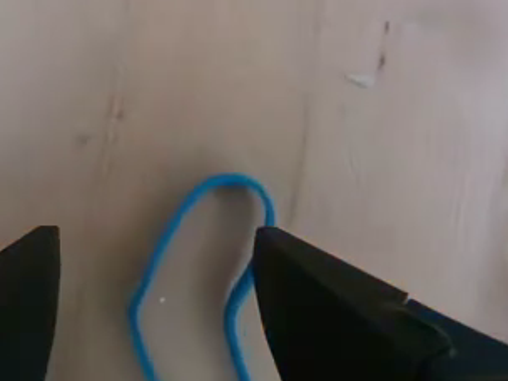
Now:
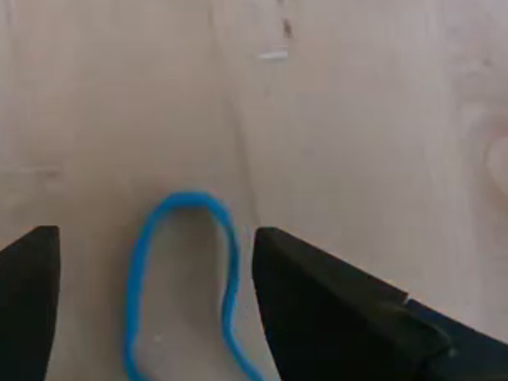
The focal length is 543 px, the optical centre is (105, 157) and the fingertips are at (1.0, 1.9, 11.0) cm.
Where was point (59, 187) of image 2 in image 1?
[123, 131]
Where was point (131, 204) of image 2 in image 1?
[184, 170]
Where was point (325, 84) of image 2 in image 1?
[396, 123]
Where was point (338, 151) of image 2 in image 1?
[386, 186]
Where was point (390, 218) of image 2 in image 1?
[408, 261]
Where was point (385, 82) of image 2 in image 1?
[448, 141]
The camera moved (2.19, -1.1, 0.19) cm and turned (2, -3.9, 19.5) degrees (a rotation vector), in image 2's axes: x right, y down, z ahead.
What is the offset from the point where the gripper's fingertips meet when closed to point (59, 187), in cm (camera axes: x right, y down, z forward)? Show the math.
Same point in image 1: (123, 131)
Lens distortion: small
Without the rotation = (123, 131) rotated by (-2, 3.9, -19.5) degrees = (153, 139)
Shift in x = 153 - 59 = 94 px
Pixels from centre = 153 - 105 = 48 px
Depth = (focal length * move right - pixels from centre * move ahead) / shift = (543 * 2.19 - 48 * 0.19) / 94 = (1189.17 - 9.12) / 94 = 1180.05 / 94 = 12.6 cm
Right of the camera = (x - centre x) * depth / focal length = (59 - 105) * 12.6 / 543 = -1.1 cm
Down from the camera = (y - centre y) * depth / focal length = (187 - 157) * 12.6 / 543 = 0.7 cm
From the fingertips = (right, down, depth) - fingertips = (-1.1, 0.7, 12.6) - (1.0, 1.9, 11.0) = (-2.1, -1.2, 1.6) cm
Between the fingers? no
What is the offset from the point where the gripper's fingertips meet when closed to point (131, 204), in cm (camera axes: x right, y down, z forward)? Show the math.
Same point in image 1: (184, 170)
Lens distortion: small
Without the rotation = (184, 170) rotated by (-2, 3.9, -19.5) degrees = (225, 155)
Shift in x = 225 - 131 = 94 px
Pixels from centre = 225 - 105 = 120 px
Depth = (focal length * move right - pixels from centre * move ahead) / shift = (543 * 2.19 - 120 * 0.19) / 94 = (1189.17 - 22.8) / 94 = 1166.37 / 94 = 12.4 cm
Right of the camera = (x - centre x) * depth / focal length = (131 - 105) * 12.4 / 543 = 0.6 cm
Down from the camera = (y - centre y) * depth / focal length = (204 - 157) * 12.4 / 543 = 1.1 cm
From the fingertips = (right, down, depth) - fingertips = (0.6, 1.1, 12.4) - (1.0, 1.9, 11.0) = (-0.4, -0.8, 1.4) cm
Between the fingers? no
